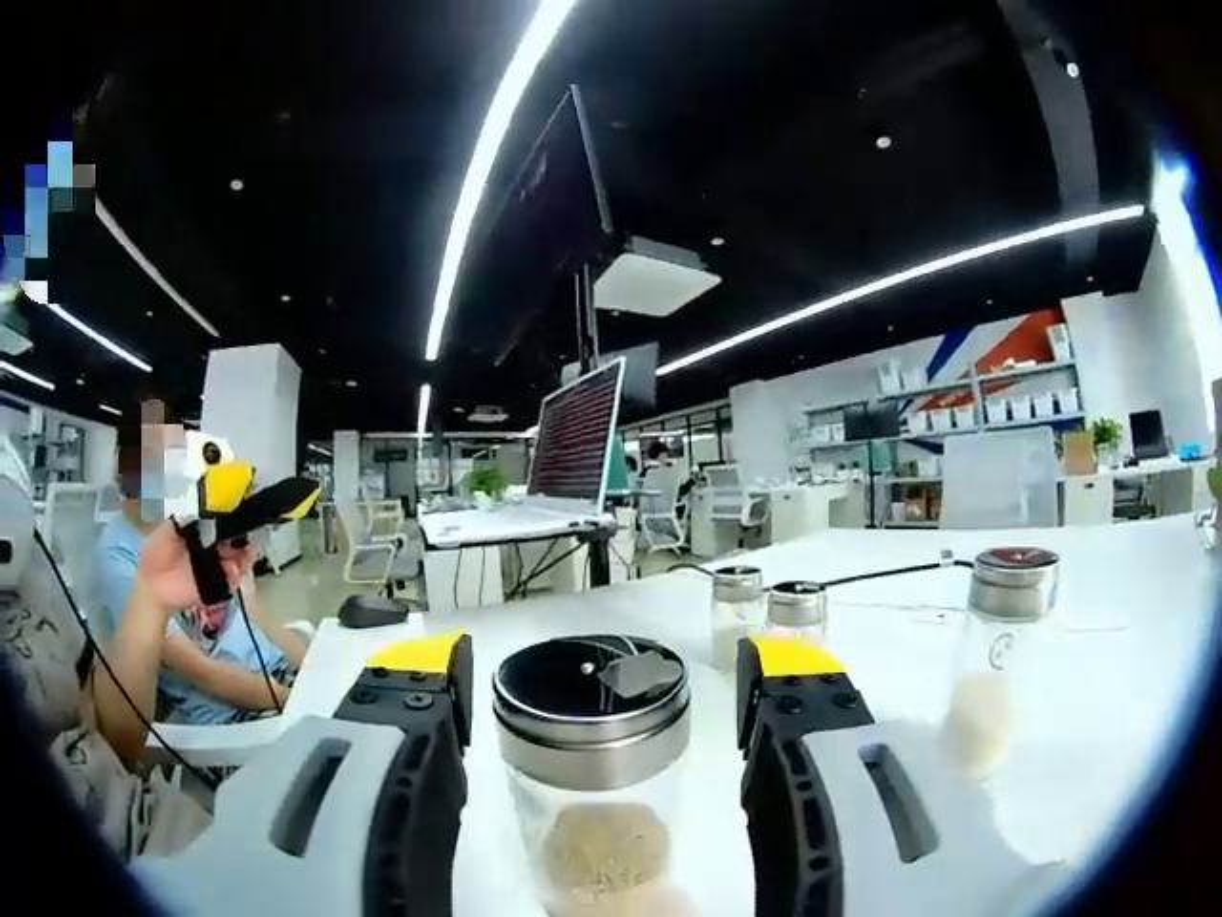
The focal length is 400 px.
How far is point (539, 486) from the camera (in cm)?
82.6
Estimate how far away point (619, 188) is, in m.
2.47
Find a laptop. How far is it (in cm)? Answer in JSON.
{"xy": [566, 482], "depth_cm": 70.1}
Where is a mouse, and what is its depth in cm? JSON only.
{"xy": [363, 610], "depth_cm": 42.2}
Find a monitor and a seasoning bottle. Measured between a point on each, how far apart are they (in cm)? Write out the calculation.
Monitor: pixel (579, 415), depth ≈ 71.4 cm
Seasoning bottle: pixel (736, 619), depth ≈ 31.2 cm
Difference across the image ≈ 26.7 cm
Depth difference = 71.4 − 31.2 = 40.2 cm
Straight-line distance = √(difference across the image² + depth difference²) = √(26.7² + 40.2²) = 48.3 cm
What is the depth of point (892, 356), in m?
4.33
